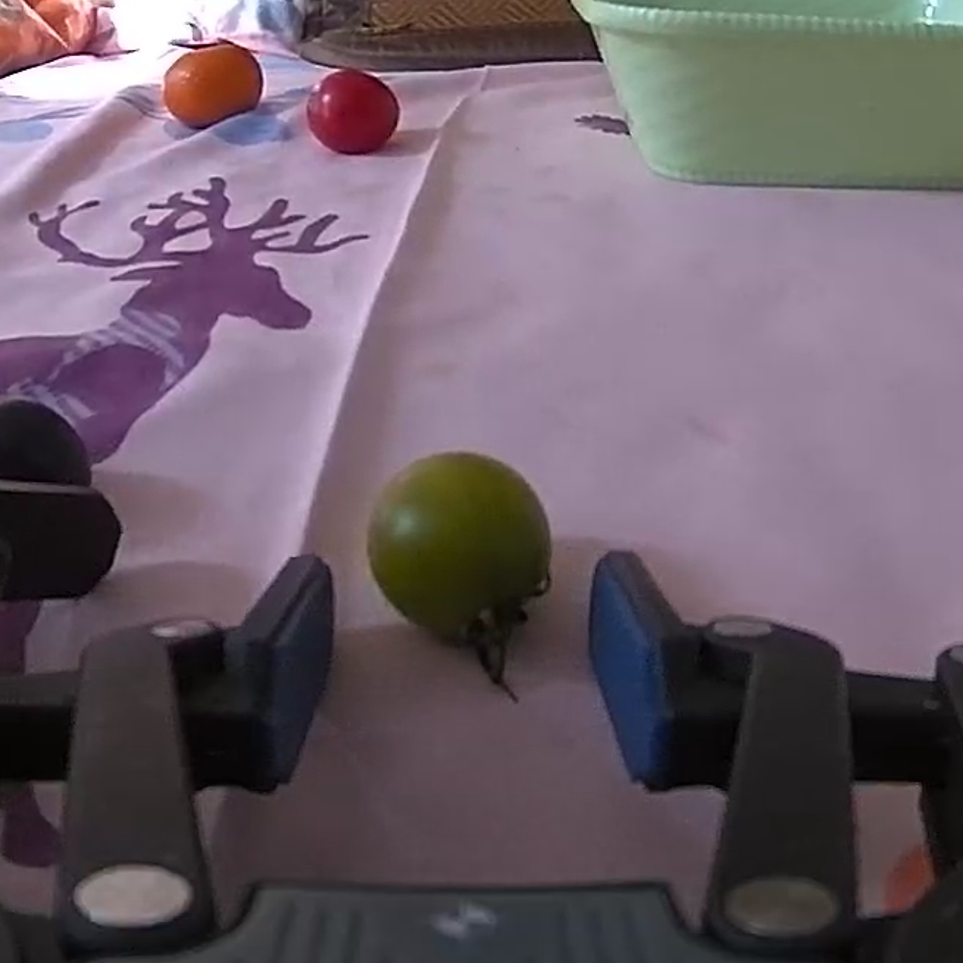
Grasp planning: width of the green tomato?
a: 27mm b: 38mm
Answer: a: 27mm
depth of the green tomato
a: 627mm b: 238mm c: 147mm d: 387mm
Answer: c: 147mm
